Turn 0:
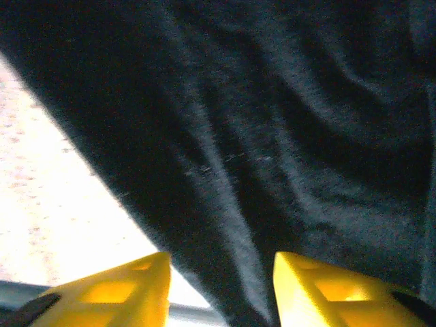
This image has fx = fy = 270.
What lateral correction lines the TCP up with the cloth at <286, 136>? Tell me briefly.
Roughly 1.9 centimetres to the right.
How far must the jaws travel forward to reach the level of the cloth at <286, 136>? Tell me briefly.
0.8 centimetres forward.
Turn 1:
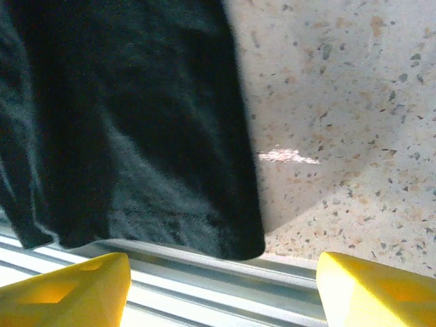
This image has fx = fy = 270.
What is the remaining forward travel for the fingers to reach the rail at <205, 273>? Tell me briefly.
Still 6.1 centimetres.
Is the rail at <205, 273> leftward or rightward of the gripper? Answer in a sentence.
Pretty sure it's left.
